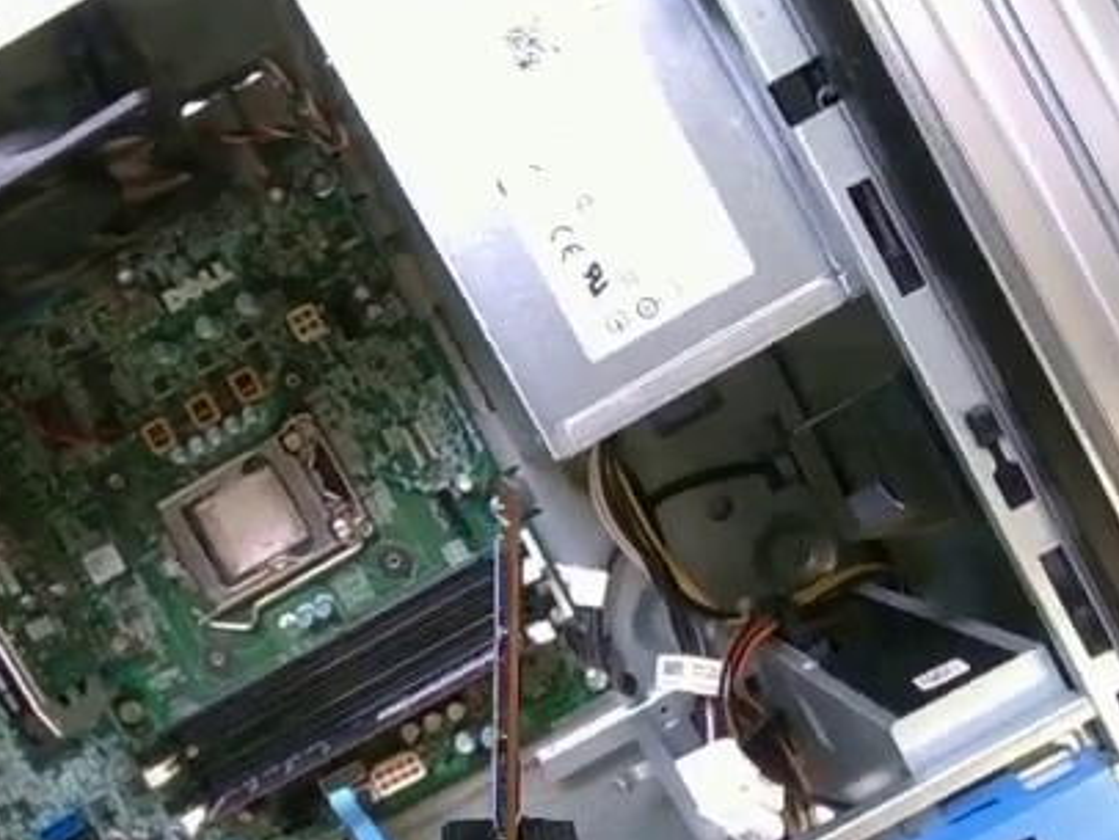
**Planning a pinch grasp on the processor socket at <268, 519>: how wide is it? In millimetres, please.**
The processor socket at <268, 519>: about 68 mm.

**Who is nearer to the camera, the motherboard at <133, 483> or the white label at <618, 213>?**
the white label

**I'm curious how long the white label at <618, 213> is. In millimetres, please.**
76 mm or so.

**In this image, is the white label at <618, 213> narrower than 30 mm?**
no

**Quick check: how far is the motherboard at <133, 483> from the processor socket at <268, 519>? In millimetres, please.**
Best guess: 52 mm.

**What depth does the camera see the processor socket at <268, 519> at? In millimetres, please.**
395 mm from the camera.

